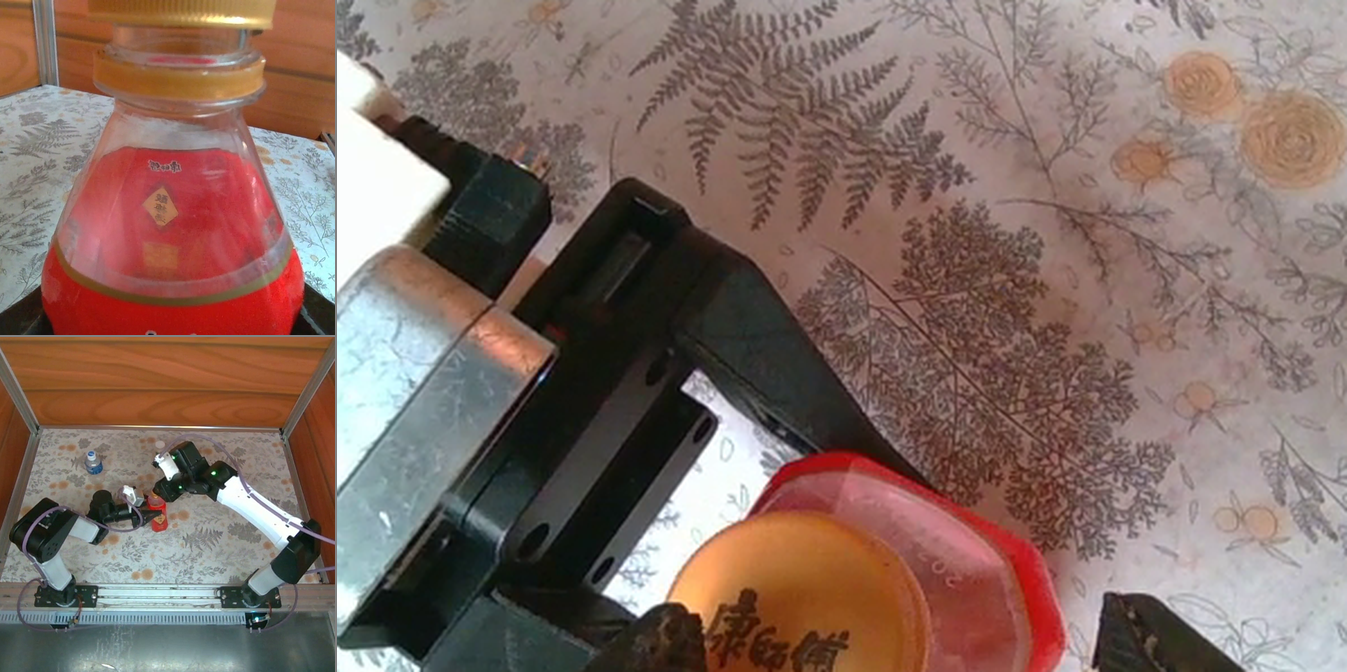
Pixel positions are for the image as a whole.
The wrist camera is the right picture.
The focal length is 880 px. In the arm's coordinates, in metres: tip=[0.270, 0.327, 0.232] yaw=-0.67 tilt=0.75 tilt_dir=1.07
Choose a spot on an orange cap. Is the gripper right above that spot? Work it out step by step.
Orange cap: at (800, 645)
Where the gripper would land: (903, 642)
Offset right in the picture ≈ -0.011 m
Offset up in the picture ≈ 0.000 m
Picture right, in the arm's axes = (cos(yaw), sin(yaw)) = (cos(-0.67), sin(-0.67)) = (0.784, -0.621)
Picture up, in the arm's axes = (-sin(yaw), cos(yaw)) = (0.621, 0.784)
Move = offset right × picture right + offset up × picture up = -0.011 × (0.784, -0.621) + 0.000 × (0.621, 0.784) = (-0.009, 0.007) m
New position = tip + move = (0.270, 0.327) + (-0.009, 0.007) = (0.261, 0.334) m
Distance to move = √((-0.009)² + 0.007²) = 0.011 m
Lined up (within 0.02 m)? 0.011 < 0.02, so yes
